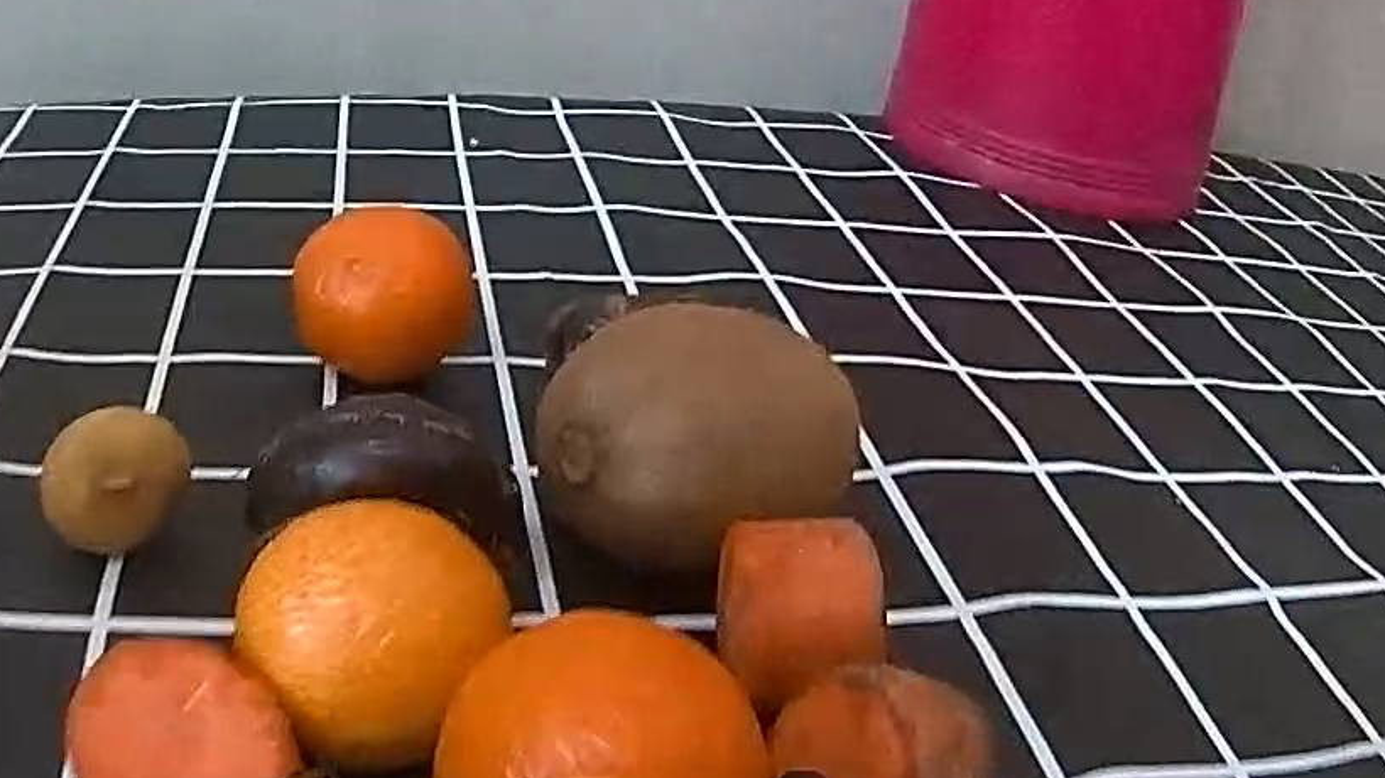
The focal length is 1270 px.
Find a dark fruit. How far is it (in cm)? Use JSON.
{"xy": [380, 471], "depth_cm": 19.5}
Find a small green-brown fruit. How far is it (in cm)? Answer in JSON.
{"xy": [114, 480], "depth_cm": 20.9}
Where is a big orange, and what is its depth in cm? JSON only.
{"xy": [600, 767], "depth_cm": 14.6}
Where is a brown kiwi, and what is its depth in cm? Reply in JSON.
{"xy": [696, 437], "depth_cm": 21.2}
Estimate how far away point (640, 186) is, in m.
0.397
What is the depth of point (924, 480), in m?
0.268
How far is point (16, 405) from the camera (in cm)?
26.0
